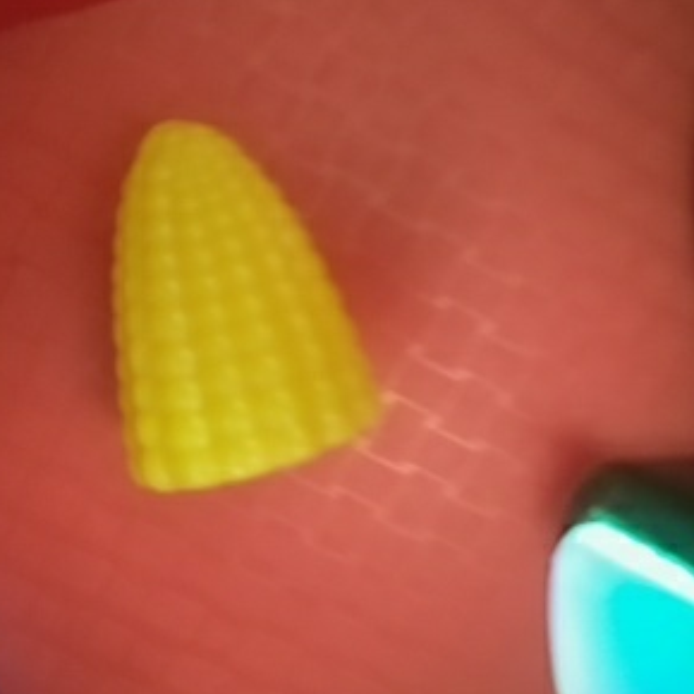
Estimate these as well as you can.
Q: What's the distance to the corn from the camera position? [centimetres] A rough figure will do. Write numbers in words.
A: Nine centimetres.
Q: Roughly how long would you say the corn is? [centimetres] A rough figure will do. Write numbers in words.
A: Four centimetres.
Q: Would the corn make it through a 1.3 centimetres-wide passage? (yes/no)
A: No.
